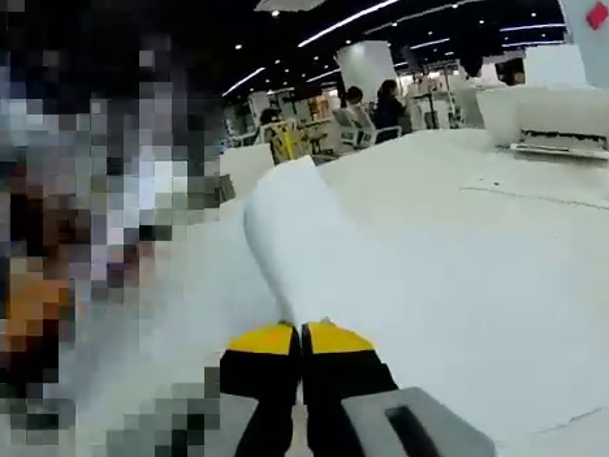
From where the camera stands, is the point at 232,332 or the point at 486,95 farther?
the point at 486,95

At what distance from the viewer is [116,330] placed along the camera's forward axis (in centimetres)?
23.4

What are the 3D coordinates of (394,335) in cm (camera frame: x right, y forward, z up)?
(6.3, 17.4, -7.6)

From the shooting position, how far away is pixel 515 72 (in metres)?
1.127

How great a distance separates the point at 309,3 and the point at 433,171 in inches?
147.71

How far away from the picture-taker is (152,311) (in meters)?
0.261

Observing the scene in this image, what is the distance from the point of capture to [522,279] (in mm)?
171

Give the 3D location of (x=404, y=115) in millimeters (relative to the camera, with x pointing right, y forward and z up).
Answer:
(1238, 3004, 1367)

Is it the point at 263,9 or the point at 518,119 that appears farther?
the point at 263,9

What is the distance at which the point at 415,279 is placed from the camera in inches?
8.80

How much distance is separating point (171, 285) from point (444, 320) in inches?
11.82

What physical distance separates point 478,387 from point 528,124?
64.0 cm

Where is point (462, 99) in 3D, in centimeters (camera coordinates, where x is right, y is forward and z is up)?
(137.7, 187.9, 106.9)

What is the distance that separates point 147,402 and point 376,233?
0.958 feet

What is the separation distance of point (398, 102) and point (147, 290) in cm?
339.9

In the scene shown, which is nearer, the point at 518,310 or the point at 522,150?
the point at 518,310

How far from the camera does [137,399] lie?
150 millimetres

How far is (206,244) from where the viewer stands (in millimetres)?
417

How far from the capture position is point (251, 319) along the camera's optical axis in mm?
228

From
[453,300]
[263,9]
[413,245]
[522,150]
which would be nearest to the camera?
[453,300]

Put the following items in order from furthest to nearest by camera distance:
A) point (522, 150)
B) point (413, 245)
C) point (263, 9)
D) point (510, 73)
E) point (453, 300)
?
point (263, 9)
point (510, 73)
point (522, 150)
point (413, 245)
point (453, 300)

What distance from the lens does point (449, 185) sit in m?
0.400
